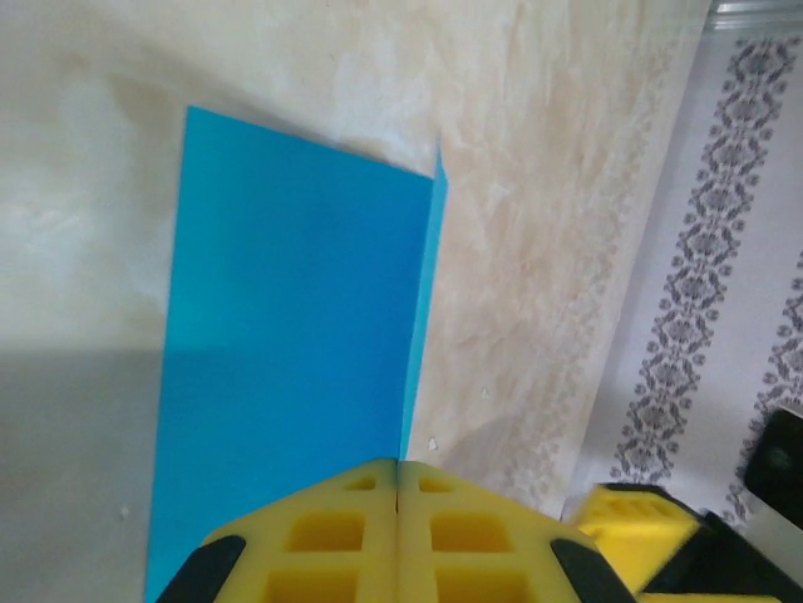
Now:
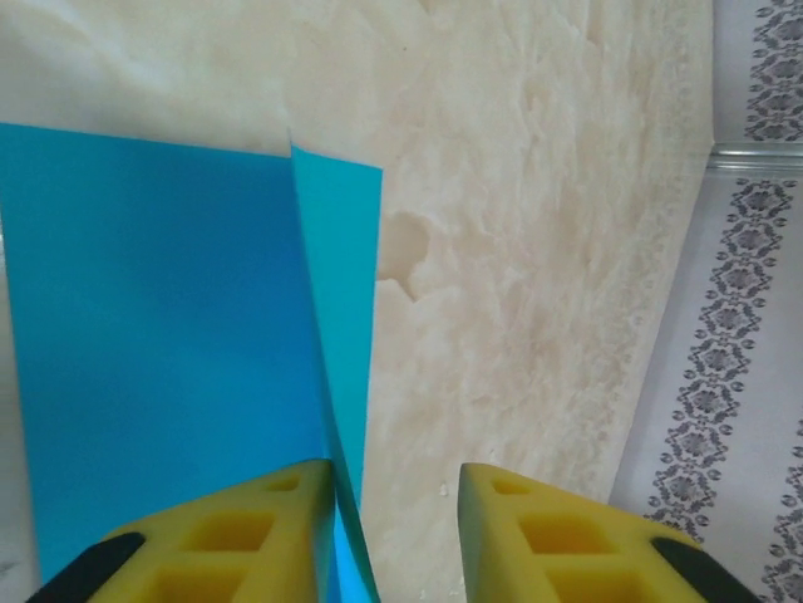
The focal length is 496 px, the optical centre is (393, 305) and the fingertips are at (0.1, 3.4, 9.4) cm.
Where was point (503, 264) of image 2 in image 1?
[487, 182]
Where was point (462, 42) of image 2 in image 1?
out of view
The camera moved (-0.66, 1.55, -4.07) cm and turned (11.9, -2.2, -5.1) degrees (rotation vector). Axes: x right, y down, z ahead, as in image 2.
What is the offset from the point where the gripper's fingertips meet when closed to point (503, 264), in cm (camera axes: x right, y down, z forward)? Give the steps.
Same point in image 1: (487, 182)
Lens distortion: small
With the camera's turn undone = (487, 182) rotated by (-11.9, 2.2, 5.1) degrees = (510, 296)
Parallax in y = 296 − 264 = 32 px
Pixels from centre = 296 − 305 = -9 px
Depth = (focal length × move down − pixels from centre × move ahead) ÷ parallax = (496 × 1.55 − (-9) × (-4.07)) ÷ 32 = (768.8 − 36.63) ÷ 32 = 732.17 ÷ 32 = 22.9 cm
Right of the camera = (x − centre x) × depth ÷ focal length = (503 − 393) × 22.9 ÷ 496 = 5.1 cm
Down from the camera = (y − centre y) × depth ÷ focal length = (264 − 305) × 22.9 ÷ 496 = -1.9 cm
Offset = (right, down, depth) − fingertips = (5.1, -1.9, 22.9) − (0.1, 3.4, 9.4) = (5.0, -5.3, 13.5) cm
If I closed now, would that point be between the fingertips? no
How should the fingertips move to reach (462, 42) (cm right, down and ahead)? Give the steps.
Same point in image 1: out of view, so can't triangulate
Estimated depth ≈ 17.3 cm
Right of the camera = (x − centre x) × depth ÷ focal length = (462 − 393) × 17.3 ÷ 496 = 2.4 cm
Down from the camera = (y − centre y) × depth ÷ focal length = (42 − 305) × 17.3 ÷ 496 = -9.2 cm
Offset = (right, down, depth) − fingertips = (2.4, -9.2, 17.3) − (0.1, 3.4, 9.4) = (2.3, -12.6, 7.9) cm
If I closed now, would that point be between the fingertips? no
